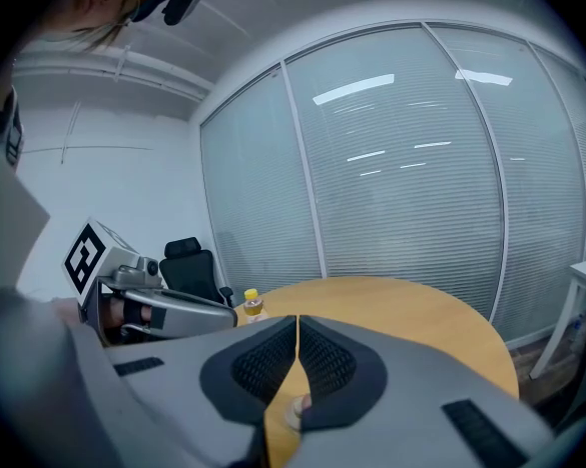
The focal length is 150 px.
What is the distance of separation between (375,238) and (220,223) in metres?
1.258

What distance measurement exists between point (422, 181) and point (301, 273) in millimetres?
895

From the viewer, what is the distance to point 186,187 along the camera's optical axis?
4.671 feet

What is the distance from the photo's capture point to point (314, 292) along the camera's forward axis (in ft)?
2.401

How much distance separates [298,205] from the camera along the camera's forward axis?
0.943 meters

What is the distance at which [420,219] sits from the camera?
62.6cm

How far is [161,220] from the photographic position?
1.207 metres

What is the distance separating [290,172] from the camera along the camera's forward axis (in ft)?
3.051

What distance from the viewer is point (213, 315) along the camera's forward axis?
4.77 inches

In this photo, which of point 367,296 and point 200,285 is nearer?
point 367,296

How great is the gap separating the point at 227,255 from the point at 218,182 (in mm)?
677

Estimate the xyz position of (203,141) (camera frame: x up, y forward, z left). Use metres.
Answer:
(0.964, 1.317, 0.923)

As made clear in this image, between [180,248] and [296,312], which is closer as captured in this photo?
[296,312]

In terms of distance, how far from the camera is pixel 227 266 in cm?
138.2

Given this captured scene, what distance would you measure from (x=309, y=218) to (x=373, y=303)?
587 millimetres

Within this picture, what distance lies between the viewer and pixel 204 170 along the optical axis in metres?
1.355

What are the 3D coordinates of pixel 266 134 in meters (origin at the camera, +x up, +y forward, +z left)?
(0.710, 0.969, 0.188)

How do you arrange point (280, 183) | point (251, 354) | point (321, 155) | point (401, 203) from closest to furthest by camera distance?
point (251, 354) → point (401, 203) → point (321, 155) → point (280, 183)

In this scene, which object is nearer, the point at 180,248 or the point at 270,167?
the point at 270,167

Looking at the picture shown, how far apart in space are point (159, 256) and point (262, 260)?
1.023m

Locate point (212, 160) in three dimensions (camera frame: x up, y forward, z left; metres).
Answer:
(0.703, 1.278, 0.761)

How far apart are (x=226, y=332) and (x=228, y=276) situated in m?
1.505

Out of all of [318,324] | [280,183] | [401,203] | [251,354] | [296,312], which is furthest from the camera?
[280,183]
